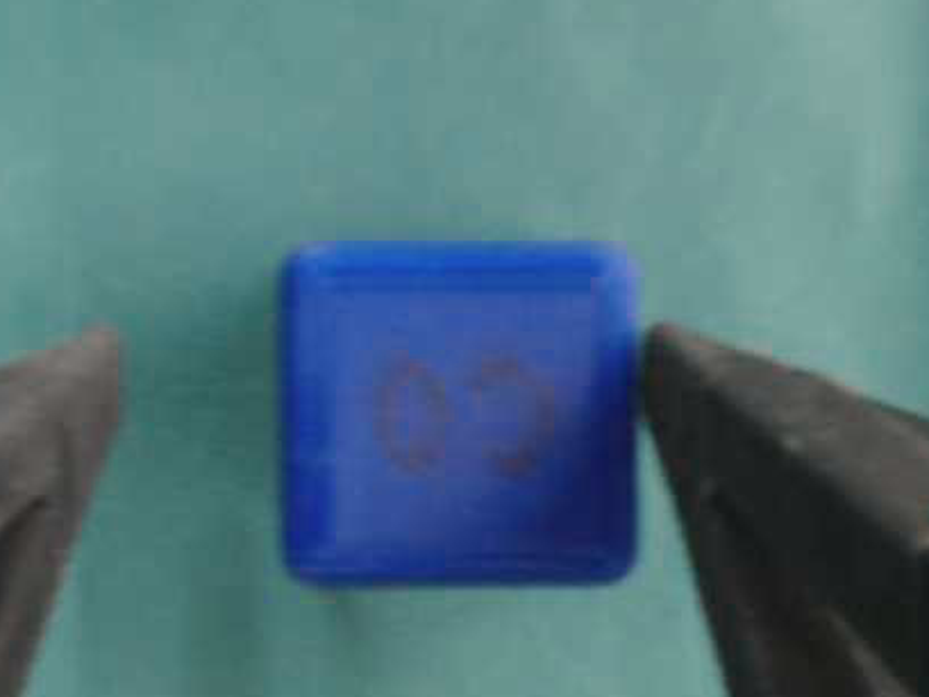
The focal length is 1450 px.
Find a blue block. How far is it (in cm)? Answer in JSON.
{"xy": [462, 412], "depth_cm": 15.3}
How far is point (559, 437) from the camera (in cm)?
15.2
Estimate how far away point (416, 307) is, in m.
0.15
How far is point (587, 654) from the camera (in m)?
0.19
